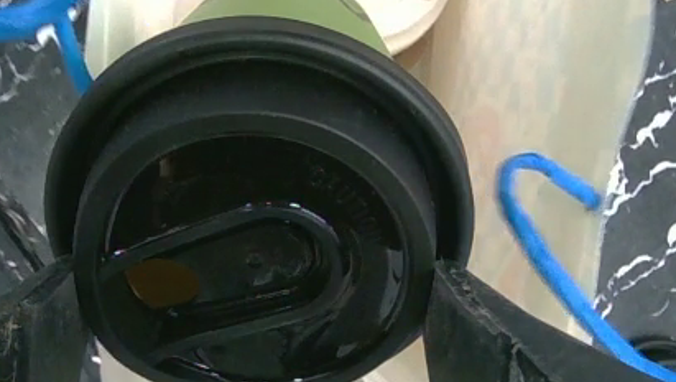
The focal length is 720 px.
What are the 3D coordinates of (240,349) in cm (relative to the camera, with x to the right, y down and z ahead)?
(-2.0, 3.3, 14.8)

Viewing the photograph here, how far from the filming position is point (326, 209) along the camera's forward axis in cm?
13.5

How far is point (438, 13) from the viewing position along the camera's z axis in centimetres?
32.5

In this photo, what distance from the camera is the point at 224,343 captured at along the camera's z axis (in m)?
0.15

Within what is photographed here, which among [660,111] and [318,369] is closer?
[318,369]

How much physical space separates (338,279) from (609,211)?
15.38 inches

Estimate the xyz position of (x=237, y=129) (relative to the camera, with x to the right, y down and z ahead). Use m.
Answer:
(-0.018, -0.011, 0.123)

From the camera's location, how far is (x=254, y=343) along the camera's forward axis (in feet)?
0.48

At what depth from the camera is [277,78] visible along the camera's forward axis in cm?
12.9

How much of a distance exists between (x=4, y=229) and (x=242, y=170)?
1.154 feet

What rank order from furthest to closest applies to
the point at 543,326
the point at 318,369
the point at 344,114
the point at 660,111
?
the point at 660,111 > the point at 318,369 > the point at 344,114 > the point at 543,326

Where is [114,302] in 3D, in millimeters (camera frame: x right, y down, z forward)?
(-45, 22, 139)

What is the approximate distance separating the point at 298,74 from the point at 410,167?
27 millimetres

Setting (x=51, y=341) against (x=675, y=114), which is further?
(x=675, y=114)

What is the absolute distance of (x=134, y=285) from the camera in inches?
5.60

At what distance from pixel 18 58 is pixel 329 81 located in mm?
350

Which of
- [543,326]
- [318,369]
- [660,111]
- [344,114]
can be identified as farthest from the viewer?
[660,111]

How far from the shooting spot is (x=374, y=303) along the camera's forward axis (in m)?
0.14

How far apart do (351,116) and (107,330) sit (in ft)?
0.21

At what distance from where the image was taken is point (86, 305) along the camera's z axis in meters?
0.14

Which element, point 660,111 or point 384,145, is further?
point 660,111

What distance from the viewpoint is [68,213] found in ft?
0.46

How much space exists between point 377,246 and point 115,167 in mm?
51
